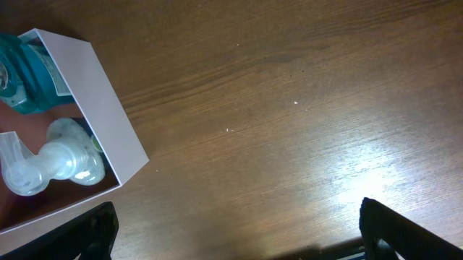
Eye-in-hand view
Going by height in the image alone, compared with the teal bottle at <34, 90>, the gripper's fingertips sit lower.
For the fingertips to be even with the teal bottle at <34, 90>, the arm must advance 14.6 cm.
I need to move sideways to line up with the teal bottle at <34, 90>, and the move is 18.9 cm left.
